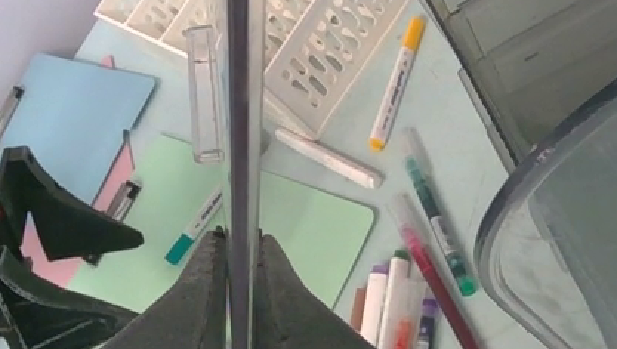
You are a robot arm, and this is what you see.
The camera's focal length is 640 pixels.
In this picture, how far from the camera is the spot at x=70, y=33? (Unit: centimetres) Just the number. 95.0
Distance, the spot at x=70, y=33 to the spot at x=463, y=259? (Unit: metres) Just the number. 0.748
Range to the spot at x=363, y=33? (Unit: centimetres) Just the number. 54.5
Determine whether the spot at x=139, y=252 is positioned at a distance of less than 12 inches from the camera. no
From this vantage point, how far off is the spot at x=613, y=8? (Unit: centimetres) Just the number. 33.0
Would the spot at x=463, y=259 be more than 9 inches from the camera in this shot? yes
